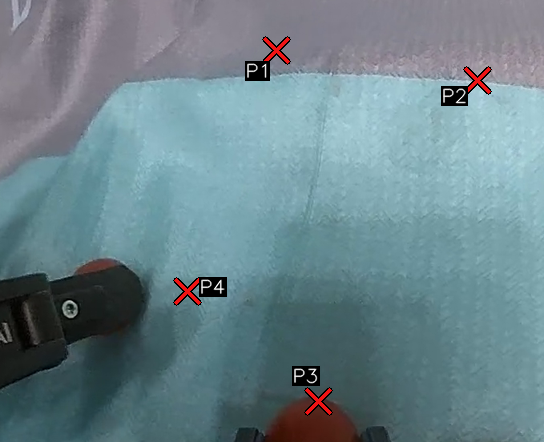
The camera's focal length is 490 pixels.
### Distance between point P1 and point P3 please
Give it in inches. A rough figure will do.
approx. 6 inches

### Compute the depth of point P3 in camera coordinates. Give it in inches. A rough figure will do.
approx. 5 inches

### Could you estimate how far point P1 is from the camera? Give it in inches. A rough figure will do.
approx. 8 inches

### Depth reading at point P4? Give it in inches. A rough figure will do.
approx. 7 inches

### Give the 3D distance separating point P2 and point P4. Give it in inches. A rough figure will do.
approx. 5 inches

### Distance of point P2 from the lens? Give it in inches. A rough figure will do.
approx. 7 inches

